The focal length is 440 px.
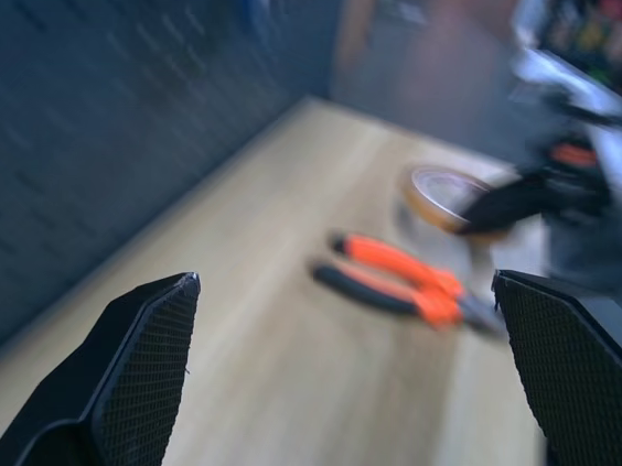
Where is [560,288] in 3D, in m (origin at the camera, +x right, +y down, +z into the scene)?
(0.048, 0.011, 0.083)

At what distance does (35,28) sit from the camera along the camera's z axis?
0.730ft

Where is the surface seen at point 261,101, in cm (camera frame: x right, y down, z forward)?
(-5.4, -14.5, 48.6)

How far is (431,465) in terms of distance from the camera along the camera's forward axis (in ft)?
0.773

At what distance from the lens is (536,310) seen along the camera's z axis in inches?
3.37

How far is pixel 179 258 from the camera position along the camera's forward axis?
332 millimetres

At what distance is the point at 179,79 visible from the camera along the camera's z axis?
340 millimetres

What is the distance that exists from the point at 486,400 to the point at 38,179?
0.305m

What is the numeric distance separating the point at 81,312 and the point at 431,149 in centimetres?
38.9

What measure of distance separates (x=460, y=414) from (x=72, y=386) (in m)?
0.253

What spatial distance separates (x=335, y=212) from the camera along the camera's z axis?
394 mm

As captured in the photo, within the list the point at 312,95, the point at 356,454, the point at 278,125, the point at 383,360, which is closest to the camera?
the point at 356,454

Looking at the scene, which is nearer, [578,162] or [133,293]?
[133,293]

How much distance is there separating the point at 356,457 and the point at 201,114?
0.298 meters

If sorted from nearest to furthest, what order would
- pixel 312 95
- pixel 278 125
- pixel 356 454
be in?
pixel 356 454 → pixel 278 125 → pixel 312 95

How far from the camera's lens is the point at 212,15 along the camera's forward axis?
34.5 centimetres

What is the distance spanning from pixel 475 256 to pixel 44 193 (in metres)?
0.321

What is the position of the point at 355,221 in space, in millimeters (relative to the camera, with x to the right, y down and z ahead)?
(39, -10, 386)

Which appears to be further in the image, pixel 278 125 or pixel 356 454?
pixel 278 125

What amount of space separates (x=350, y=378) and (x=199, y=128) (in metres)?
0.252

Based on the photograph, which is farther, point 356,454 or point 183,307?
point 356,454

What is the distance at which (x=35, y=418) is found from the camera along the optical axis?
56mm

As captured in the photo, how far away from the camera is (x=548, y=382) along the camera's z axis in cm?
8.0
